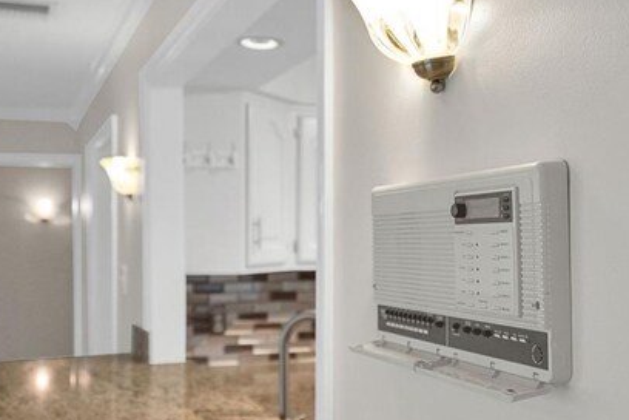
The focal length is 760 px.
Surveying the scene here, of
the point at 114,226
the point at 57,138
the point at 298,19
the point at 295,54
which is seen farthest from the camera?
the point at 57,138

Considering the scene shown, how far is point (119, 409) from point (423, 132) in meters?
1.49

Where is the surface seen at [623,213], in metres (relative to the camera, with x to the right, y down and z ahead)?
(0.27, 0.00, 0.68)

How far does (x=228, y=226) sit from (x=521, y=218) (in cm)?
305

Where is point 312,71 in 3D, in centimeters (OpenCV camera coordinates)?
(-1, -68, 375)

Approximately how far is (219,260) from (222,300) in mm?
206

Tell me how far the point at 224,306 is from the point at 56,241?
10.8 ft

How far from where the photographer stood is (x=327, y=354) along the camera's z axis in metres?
1.26

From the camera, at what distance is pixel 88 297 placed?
4.91 metres

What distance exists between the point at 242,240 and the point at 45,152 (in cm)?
251

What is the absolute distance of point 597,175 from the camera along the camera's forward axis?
27.9 inches

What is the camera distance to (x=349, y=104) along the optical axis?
120cm

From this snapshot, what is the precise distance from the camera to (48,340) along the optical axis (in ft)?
21.1

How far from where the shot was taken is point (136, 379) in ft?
8.46

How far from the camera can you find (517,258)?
2.47 feet

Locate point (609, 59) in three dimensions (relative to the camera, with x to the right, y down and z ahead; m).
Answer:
(0.27, -0.13, 0.69)

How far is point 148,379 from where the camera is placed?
2.58 m

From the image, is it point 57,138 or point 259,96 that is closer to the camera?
point 259,96

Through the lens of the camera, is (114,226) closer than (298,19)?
No

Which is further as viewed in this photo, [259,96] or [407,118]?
[259,96]

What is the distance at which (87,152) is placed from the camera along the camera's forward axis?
5024 millimetres

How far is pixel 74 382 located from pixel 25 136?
3.45 m

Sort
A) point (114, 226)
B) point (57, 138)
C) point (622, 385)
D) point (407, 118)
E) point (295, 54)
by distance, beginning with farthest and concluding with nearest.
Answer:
point (57, 138) > point (114, 226) > point (295, 54) > point (407, 118) > point (622, 385)
